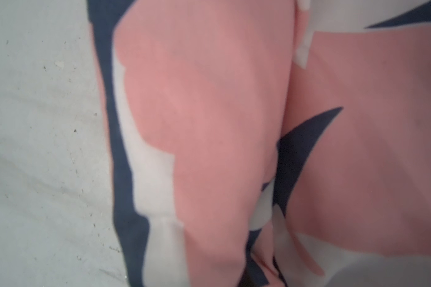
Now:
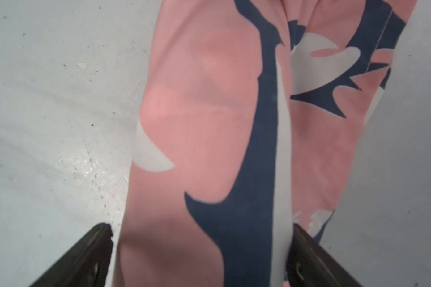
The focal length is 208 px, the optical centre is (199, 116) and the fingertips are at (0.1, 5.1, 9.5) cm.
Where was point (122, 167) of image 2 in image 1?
[108, 178]
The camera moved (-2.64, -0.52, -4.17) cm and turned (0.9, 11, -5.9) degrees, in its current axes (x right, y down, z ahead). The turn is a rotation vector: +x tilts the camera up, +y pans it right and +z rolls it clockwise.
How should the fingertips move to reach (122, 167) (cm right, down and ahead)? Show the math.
Same point in image 1: (108, 178)
Lens distortion: small
Corrected for the turn = (108, 178) rotated by (-0.9, -11, 5.9) degrees = (48, 176)
Disparity in x = 48 − 122 = -74 px
Pixels from centre = 48 − 199 = -151 px
Depth = (focal length × move right − pixels from centre × move ahead) ÷ disparity = (208 × (-2.64) − (-151) × (-4.17)) ÷ (-74) = (-549.12 − 629.67) ÷ (-74) = -1178.79 ÷ (-74) = 15.9 cm
Right of the camera ≈ -5.9 cm
Down from the camera ≈ 3.6 cm
Offset = (right, down, depth) − fingertips = (-5.9, 3.6, 15.9) − (0.1, 5.1, 9.5) = (-6.0, -1.5, 6.4) cm
Between the fingers? no
